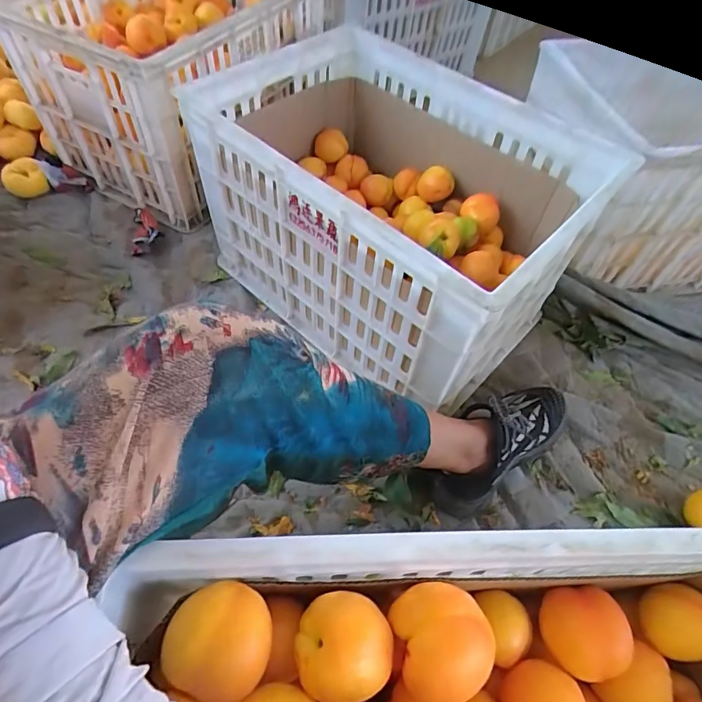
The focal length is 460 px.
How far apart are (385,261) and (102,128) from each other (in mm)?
608

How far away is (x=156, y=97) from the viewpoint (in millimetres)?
701

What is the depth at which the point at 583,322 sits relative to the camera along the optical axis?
75.2cm

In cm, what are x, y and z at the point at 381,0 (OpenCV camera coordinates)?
(6.3, -71.1, 92.7)

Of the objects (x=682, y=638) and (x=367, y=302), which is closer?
(x=682, y=638)

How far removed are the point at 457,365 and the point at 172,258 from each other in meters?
0.593

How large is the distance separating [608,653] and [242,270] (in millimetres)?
706

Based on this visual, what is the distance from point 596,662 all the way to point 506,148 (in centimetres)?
60.8

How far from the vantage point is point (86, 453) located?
26.6cm

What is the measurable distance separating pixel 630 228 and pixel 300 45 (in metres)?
0.567

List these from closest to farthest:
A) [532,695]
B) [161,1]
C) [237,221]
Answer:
[532,695], [237,221], [161,1]

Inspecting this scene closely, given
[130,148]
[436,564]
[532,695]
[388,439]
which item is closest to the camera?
[436,564]

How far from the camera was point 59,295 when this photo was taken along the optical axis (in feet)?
2.563

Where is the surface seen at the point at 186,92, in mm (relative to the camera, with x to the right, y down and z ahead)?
(-219, -344, 607)

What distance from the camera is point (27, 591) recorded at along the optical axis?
21.4 cm

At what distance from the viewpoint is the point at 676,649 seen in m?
0.377

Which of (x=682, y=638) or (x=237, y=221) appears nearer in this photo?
(x=682, y=638)

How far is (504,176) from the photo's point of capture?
66.7cm

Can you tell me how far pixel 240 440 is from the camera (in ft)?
1.009

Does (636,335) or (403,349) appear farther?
(636,335)

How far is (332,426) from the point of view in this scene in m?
0.387

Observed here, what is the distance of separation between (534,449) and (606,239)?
35.2 cm

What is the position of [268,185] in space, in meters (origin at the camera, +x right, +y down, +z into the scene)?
(-0.105, -0.210, 0.581)
